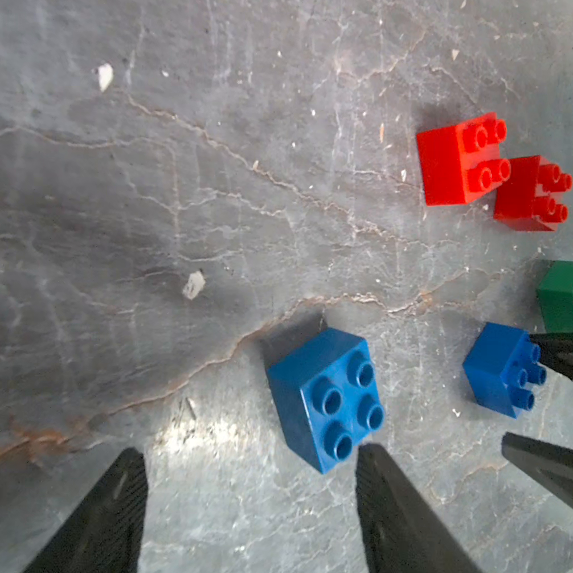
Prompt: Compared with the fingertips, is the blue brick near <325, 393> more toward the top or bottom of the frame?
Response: top

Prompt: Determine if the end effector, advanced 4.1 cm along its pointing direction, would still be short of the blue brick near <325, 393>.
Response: no

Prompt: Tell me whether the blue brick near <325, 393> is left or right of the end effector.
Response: right

